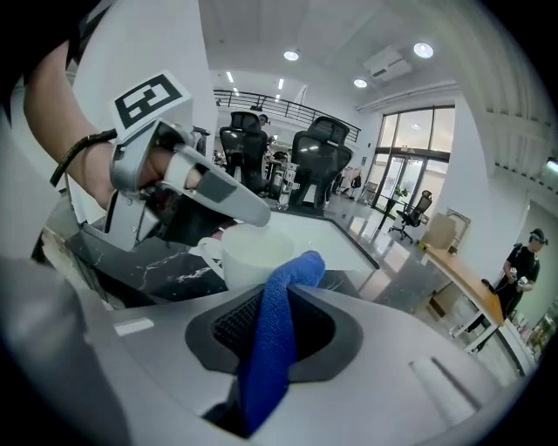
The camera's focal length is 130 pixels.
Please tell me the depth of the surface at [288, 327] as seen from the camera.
Close to 8.4 centimetres.
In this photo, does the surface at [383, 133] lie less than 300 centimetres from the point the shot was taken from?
no
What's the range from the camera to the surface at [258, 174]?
It's roughly 130.2 centimetres from the lens.
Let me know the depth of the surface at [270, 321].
8.5 centimetres or so.
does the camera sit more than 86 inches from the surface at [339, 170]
no
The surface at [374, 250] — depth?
Around 37.0 centimetres.
